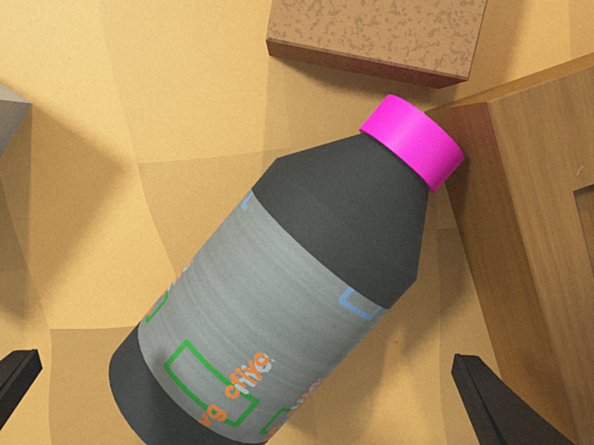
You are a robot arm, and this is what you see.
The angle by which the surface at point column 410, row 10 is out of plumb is 90 deg.
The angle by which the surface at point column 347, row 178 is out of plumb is 46 deg.
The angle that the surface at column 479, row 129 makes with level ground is 90 deg.
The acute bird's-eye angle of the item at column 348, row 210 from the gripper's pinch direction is 50 deg.
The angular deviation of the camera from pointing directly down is 11 deg.
